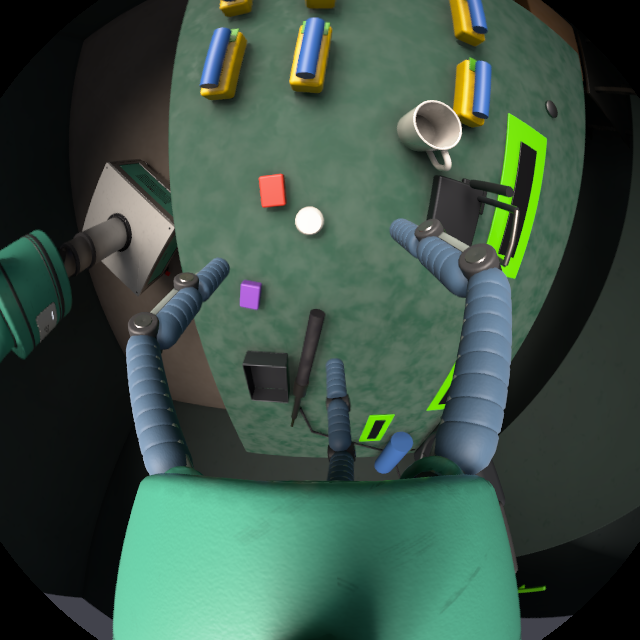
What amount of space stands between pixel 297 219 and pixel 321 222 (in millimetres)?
40

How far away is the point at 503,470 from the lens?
0.83 m

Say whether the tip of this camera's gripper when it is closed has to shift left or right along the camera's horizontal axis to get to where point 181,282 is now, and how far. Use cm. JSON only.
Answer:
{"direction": "left", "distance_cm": 7.2}

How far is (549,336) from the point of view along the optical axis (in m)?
1.11

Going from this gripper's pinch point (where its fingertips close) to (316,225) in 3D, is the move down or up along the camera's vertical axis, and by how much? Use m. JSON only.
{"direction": "up", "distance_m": 0.136}

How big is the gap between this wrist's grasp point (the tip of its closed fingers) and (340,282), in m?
0.29

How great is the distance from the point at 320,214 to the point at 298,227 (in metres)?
0.04

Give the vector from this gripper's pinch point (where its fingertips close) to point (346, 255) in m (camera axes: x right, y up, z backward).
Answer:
(0.050, 0.099, -0.250)

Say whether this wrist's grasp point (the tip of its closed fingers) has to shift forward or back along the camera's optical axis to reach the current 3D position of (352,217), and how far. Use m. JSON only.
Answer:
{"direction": "forward", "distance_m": 0.209}

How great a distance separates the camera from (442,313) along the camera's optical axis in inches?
19.21

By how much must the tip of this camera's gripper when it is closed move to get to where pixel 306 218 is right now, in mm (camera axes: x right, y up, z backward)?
(-20, 146, -192)

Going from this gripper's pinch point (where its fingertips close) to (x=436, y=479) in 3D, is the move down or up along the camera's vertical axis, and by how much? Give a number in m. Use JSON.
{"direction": "down", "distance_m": 0.043}

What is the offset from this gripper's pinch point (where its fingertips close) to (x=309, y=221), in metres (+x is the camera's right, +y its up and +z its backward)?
(-0.015, 0.142, -0.195)

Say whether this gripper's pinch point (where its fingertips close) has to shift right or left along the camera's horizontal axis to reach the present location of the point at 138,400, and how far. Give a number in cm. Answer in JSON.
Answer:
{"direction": "left", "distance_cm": 5.6}

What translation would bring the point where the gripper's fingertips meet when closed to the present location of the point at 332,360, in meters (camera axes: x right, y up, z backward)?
(0.012, -0.054, -0.033)

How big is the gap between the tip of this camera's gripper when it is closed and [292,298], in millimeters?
308

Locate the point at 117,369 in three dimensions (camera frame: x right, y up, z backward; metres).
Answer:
(-1.880, -0.459, -1.571)

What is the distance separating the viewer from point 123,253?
0.83m

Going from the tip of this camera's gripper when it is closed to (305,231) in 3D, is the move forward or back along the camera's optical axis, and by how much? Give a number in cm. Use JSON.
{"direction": "forward", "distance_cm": 20.5}

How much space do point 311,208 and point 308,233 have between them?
0.141 feet
